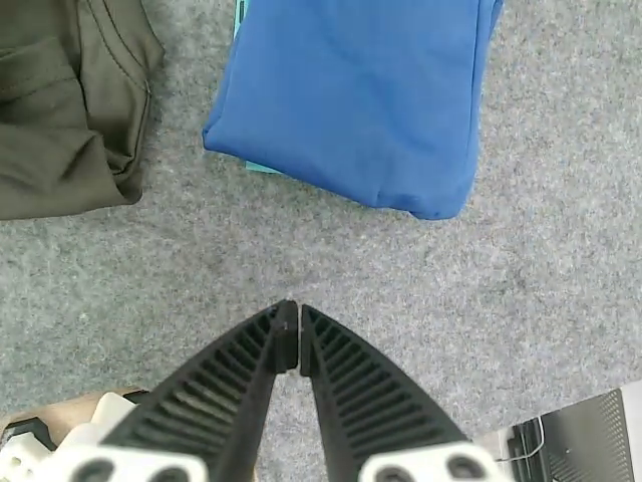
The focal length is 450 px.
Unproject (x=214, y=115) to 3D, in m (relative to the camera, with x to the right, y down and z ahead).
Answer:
(-0.059, -0.063, 0.229)

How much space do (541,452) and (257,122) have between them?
1092 mm

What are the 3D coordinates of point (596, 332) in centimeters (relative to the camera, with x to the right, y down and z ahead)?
(20.7, 7.1, 35.4)

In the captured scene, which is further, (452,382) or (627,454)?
(627,454)

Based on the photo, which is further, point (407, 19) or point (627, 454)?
point (627, 454)

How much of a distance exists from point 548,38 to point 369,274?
0.710ft

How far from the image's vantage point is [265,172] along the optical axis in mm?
265

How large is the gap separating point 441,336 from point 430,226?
0.076 meters

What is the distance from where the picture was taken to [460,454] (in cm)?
7.6

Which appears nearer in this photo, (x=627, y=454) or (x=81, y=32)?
(x=81, y=32)

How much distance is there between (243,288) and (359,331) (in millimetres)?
80

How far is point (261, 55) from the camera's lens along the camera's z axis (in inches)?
8.86

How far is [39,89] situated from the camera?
228mm

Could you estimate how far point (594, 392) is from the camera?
35.6 cm

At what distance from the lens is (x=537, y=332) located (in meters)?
0.335

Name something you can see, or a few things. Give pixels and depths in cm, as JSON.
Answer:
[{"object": "folded blue cotton shirt", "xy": [351, 90], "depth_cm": 23.7}]

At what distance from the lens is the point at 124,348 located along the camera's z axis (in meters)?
0.245

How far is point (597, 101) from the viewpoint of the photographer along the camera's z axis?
34.5cm
